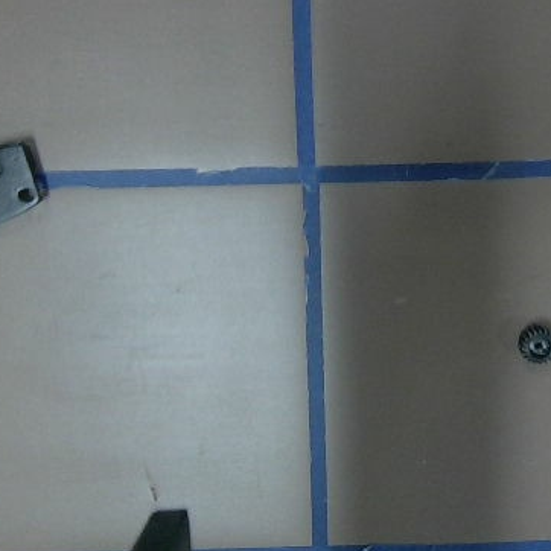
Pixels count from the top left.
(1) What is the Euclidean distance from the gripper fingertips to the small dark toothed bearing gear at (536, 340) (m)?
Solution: 0.277
